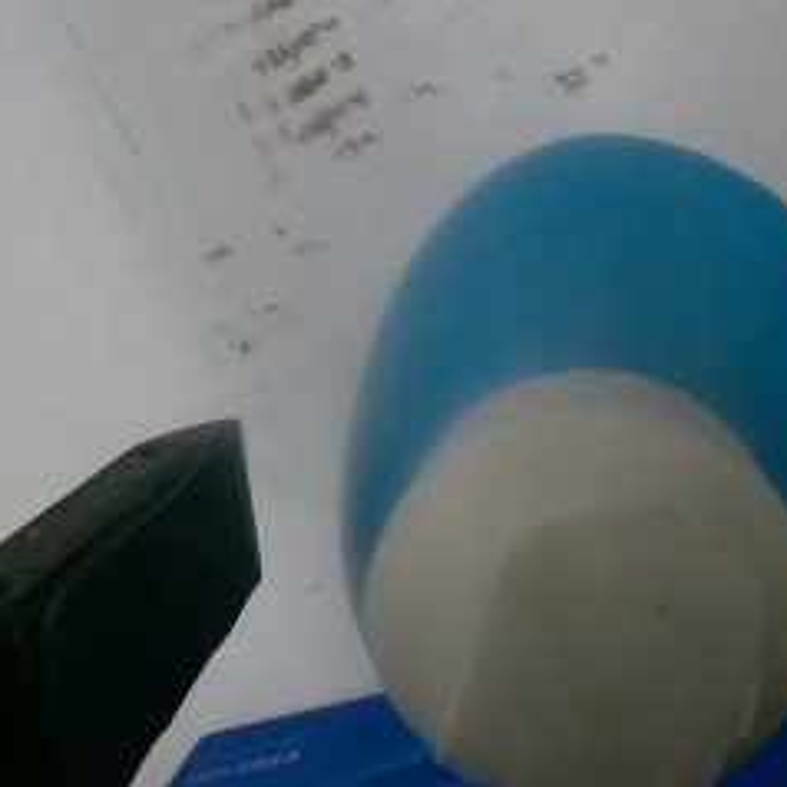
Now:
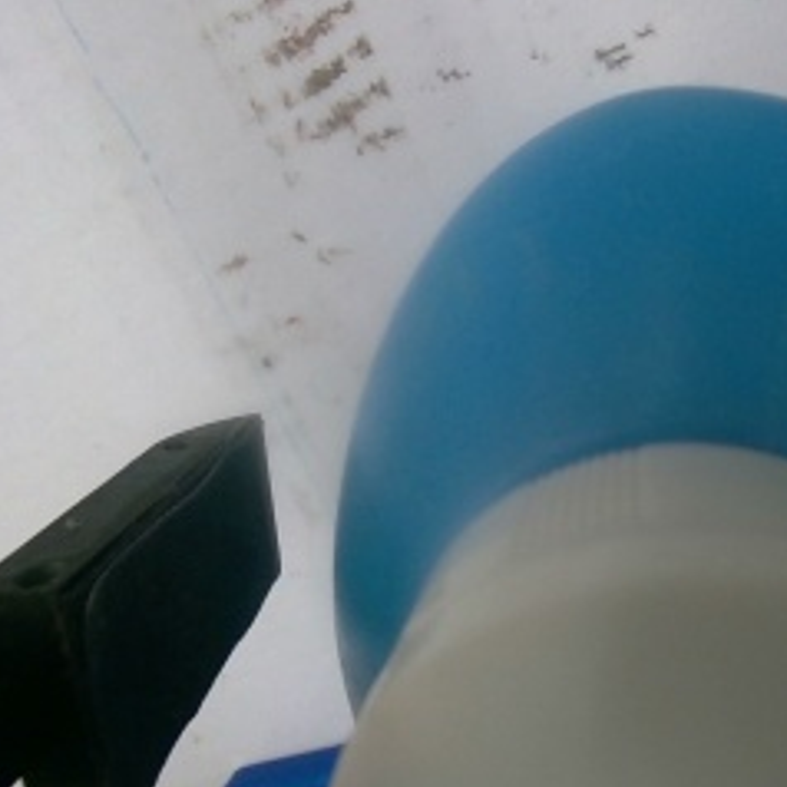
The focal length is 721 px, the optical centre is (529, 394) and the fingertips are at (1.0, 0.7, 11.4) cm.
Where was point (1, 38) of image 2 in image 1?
out of view
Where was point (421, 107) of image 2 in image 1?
[396, 117]
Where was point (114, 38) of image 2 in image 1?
[109, 39]
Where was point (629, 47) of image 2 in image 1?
[586, 72]
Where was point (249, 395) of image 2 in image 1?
[227, 377]
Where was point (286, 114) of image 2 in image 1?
[271, 117]
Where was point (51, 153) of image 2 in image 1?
[42, 144]
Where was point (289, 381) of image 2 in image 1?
[265, 365]
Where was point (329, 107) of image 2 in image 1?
[311, 113]
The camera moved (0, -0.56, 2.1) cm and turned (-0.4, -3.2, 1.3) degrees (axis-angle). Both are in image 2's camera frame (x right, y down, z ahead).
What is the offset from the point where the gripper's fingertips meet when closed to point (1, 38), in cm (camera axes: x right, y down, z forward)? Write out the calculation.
Same point in image 1: out of view, so can't triangulate
Depth ~ 20.5 cm
Right of the camera ~ -15.2 cm
Down from the camera ~ -10.3 cm
Offset = (right, down, depth) - fingertips = (-15.2, -10.3, 20.5) - (1.0, 0.7, 11.4) = (-16.2, -11.0, 9.1) cm
Between the fingers? no
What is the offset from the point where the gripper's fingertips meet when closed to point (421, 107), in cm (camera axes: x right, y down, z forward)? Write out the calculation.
Same point in image 1: (396, 117)
Lens distortion: small
With the camera's turn undone = (396, 117) rotated by (0.4, 3.2, -1.3) degrees = (431, 116)
Disparity in x = 431 - 421 = 10 px
Pixels from centre = 431 - 529 = -98 px
Depth = (focal length * move right - pixels from centre * move ahead) / disparity = (721 * 0 - (-98) * 2.1) / 10 = (0 - (-205.8)) / 10 = 205.8 / 10 = 20.6 cm
Right of the camera = (x - centre x) * depth / focal length = (421 - 529) * 20.6 / 721 = -3.1 cm
Down from the camera = (y - centre y) * depth / focal length = (107 - 394) * 20.6 / 721 = -8.2 cm
Offset = (right, down, depth) - fingertips = (-3.1, -8.2, 20.6) - (1.0, 0.7, 11.4) = (-4.1, -8.9, 9.2) cm
Between the fingers? no
